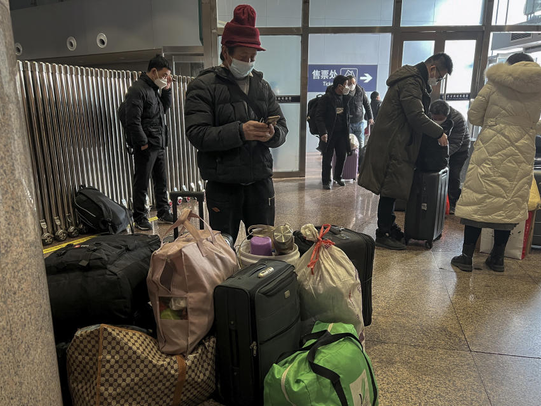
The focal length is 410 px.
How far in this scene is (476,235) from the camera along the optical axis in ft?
11.8

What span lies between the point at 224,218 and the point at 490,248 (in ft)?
9.47

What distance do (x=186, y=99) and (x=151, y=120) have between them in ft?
7.98

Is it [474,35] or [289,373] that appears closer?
[289,373]

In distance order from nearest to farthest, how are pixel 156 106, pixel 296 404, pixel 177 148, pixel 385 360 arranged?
pixel 296 404 < pixel 385 360 < pixel 156 106 < pixel 177 148

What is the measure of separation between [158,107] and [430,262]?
346 centimetres

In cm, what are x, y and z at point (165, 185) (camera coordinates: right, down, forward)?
(-134, -22, 522)

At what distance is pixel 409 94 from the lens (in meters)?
3.79

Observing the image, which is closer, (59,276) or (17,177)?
(17,177)

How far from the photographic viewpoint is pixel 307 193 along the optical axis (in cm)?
690

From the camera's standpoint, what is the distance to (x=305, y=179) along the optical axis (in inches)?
326

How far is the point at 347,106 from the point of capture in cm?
697

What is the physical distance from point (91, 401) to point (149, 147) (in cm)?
352

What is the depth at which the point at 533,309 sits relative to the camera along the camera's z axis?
297cm

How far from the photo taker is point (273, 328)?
1.84 meters

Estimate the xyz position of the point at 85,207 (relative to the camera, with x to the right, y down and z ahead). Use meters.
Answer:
(-2.04, 0.05, 4.52)

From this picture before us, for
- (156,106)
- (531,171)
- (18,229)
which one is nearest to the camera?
(18,229)

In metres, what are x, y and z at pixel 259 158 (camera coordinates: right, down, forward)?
(-0.07, -0.28, 2.53)

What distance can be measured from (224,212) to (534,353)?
202 cm

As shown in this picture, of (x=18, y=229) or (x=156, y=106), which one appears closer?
(x=18, y=229)

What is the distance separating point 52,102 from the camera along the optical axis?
14.2 feet

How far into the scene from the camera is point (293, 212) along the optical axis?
5583 mm

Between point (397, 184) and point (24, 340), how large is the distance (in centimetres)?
352
